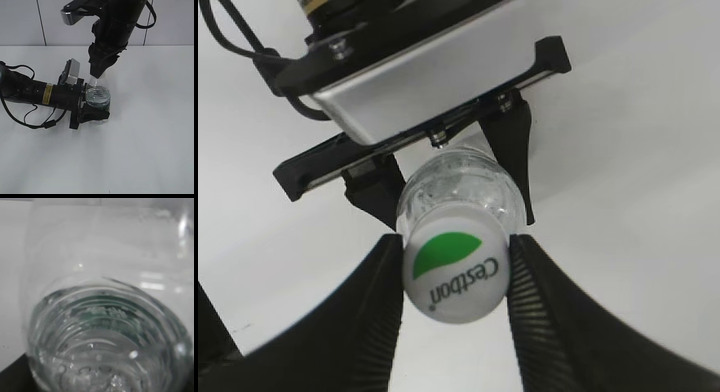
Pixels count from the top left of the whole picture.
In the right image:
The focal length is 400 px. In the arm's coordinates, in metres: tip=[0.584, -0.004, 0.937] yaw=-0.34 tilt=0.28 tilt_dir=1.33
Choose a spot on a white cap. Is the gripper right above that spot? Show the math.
White cap: at (455, 277)
Where the gripper would land: (457, 264)
Offset right in the image ≈ -0.001 m
Offset up in the image ≈ 0.001 m
Image right, in the arm's axes = (cos(yaw), sin(yaw)) = (cos(-0.34), sin(-0.34)) = (0.943, -0.333)
Image up, in the arm's axes = (-sin(yaw), cos(yaw)) = (0.333, 0.943)
Move = offset right × image right + offset up × image up = -0.001 × (0.943, -0.333) + 0.001 × (0.333, 0.943) = (-0.001, 0.001) m
New position = tip + move = (0.584, -0.004) + (-0.001, 0.001) = (0.583, -0.003) m
Distance to move = √((-0.001)² + 0.001²) = 0.001 m
Lined up (within 0.02 m)? 0.001 < 0.02, so yes
